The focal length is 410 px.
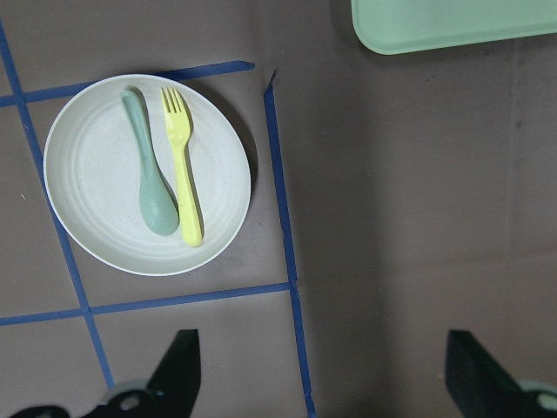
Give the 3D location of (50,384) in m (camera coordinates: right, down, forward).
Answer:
(-0.293, 0.220, 0.505)

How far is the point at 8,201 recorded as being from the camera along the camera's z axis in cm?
43.2

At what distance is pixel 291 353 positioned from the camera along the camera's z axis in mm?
495

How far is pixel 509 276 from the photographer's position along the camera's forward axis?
46.6 cm

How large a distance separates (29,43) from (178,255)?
0.25 metres

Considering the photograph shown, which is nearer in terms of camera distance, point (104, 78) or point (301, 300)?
point (104, 78)

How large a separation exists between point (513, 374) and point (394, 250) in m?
0.24

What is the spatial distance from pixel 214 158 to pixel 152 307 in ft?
0.64

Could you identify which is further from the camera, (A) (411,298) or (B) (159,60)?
(A) (411,298)

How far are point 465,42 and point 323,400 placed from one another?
440 mm

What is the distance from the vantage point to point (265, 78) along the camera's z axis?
1.298ft

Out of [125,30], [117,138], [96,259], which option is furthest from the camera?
[96,259]

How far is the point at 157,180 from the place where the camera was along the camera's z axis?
419 millimetres

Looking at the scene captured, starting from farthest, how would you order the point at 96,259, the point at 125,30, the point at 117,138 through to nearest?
the point at 96,259 → the point at 117,138 → the point at 125,30

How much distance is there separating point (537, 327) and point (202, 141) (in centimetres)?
44.9

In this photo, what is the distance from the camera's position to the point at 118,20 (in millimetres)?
377

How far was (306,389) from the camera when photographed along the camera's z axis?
51.2 centimetres

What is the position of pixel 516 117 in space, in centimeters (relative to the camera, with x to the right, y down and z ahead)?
(23.3, -9.1, 41.0)

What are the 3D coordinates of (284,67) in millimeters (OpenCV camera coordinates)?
(-2, -136, 392)

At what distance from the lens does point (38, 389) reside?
19.95 inches

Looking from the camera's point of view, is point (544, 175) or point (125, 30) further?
point (544, 175)

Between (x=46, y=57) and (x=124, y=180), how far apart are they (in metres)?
0.14

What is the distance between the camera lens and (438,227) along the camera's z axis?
446mm
